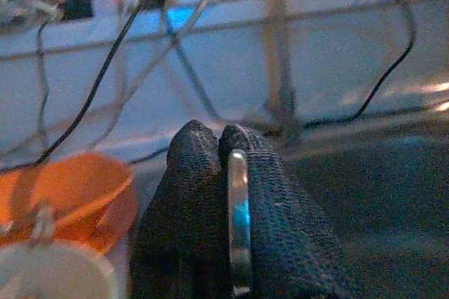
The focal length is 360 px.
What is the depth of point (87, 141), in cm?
57.2
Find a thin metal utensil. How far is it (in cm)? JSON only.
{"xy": [237, 226], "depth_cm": 6.0}
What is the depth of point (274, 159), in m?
0.073
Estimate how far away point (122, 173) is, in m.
0.410
